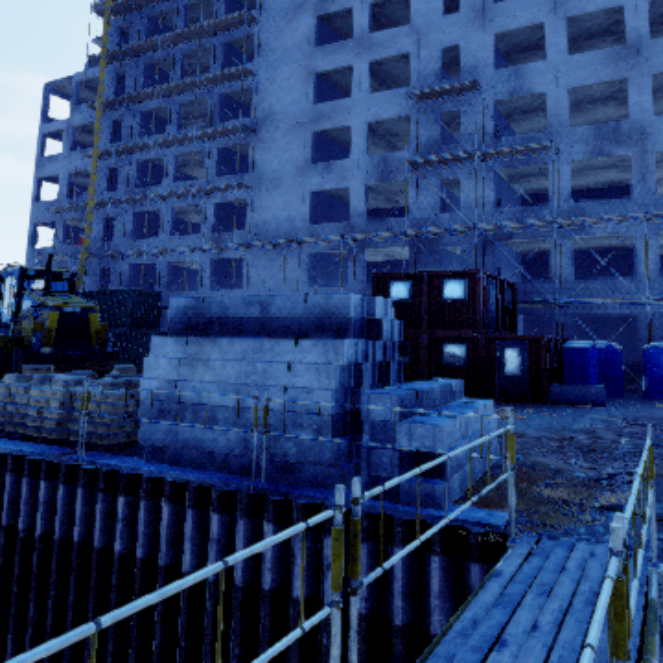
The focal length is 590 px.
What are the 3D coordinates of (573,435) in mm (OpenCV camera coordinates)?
(6299, 2632, 15248)

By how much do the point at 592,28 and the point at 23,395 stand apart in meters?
33.2

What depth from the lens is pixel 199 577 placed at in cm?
252

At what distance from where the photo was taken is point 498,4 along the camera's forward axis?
102ft

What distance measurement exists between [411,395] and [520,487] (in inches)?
87.9

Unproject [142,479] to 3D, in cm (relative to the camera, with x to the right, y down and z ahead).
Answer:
(-300, 232, 1013)

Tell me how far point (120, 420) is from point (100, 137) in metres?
38.6

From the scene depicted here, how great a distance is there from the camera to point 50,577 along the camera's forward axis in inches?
448

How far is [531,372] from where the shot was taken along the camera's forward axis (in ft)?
73.1

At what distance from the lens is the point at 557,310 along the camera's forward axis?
90.7ft

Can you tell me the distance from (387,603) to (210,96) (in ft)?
134

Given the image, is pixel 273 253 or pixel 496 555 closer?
pixel 496 555

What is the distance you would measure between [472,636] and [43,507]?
912cm

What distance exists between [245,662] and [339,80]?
37.5 meters

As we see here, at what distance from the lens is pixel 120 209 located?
46.2 m

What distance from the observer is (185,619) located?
31.4ft

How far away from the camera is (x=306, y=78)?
3758 centimetres

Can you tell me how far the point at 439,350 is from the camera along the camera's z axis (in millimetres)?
24182

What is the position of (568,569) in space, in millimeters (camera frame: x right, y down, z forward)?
(2361, 2327, 5998)

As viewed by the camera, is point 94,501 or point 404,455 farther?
point 94,501

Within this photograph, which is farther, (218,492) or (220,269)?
(220,269)

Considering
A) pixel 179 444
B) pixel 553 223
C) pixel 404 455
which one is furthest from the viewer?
pixel 553 223

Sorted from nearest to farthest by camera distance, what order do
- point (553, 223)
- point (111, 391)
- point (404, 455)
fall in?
point (404, 455), point (111, 391), point (553, 223)
